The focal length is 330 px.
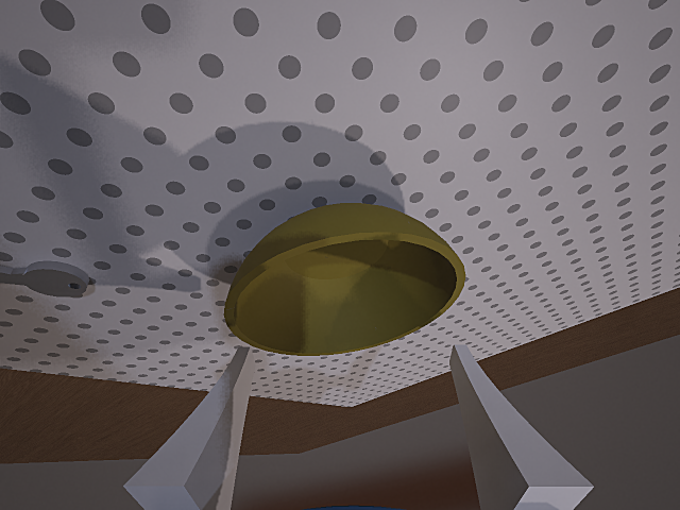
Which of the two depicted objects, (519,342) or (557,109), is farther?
(519,342)

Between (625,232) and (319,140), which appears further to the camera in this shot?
(625,232)

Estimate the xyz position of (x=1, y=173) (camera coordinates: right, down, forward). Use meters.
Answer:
(-0.091, -0.022, 0.090)

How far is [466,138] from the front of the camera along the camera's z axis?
0.11 metres

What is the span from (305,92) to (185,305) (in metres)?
0.12

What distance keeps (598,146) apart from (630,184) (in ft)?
0.12

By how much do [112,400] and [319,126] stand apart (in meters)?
2.75

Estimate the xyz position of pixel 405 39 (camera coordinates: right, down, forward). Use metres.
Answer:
(0.016, -0.051, 0.080)

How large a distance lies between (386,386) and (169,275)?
25.6 centimetres

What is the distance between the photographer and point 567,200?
0.14 meters

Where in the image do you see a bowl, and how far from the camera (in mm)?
(342, 282), 152 mm

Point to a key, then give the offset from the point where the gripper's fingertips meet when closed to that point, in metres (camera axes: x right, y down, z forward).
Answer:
[48, 278], offset (-0.110, -0.032, -0.015)

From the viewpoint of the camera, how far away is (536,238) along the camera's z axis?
159 mm

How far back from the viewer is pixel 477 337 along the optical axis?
0.26 m

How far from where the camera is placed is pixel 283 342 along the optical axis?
13.9cm

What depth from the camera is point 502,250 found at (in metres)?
0.16

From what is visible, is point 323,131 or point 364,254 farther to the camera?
point 364,254

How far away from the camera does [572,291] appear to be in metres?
0.22

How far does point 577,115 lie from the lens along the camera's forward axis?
0.10 meters
